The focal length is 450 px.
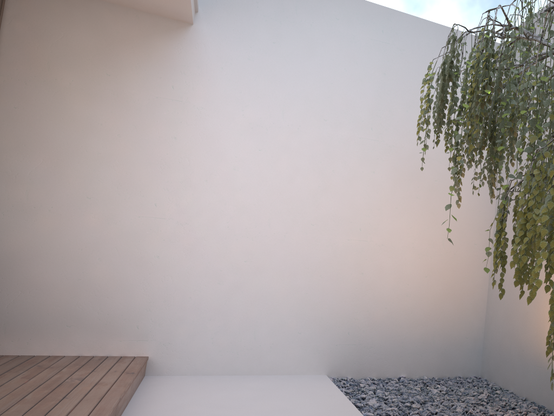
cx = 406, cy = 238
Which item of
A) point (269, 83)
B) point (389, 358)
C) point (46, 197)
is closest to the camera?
point (46, 197)

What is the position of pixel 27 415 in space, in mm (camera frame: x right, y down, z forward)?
(-1613, 762, 1962)

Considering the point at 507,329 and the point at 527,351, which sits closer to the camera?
the point at 527,351

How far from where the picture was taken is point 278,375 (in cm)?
358

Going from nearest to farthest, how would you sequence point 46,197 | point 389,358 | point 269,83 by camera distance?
1. point 46,197
2. point 269,83
3. point 389,358

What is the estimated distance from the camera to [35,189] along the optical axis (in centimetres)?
303

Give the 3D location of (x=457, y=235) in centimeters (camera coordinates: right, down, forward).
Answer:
(49, -3, 423)

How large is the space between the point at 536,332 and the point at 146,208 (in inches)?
122

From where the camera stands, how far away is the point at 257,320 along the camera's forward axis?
3.54m

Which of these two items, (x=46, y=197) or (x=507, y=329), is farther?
(x=507, y=329)

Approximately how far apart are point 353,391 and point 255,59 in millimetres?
2693

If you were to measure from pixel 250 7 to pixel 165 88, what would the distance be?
0.92 metres

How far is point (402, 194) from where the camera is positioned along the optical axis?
4032 mm

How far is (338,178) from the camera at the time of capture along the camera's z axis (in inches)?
150

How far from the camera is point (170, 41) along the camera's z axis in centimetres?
336

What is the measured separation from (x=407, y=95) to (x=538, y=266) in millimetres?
3255

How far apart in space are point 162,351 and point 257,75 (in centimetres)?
219

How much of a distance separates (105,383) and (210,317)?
93 cm

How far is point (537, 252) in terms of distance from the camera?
119 cm

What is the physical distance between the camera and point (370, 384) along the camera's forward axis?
365 centimetres

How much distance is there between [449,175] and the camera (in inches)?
166

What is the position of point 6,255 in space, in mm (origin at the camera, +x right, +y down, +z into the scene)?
(-2587, 111, 2956)

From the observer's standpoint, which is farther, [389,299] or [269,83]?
[389,299]
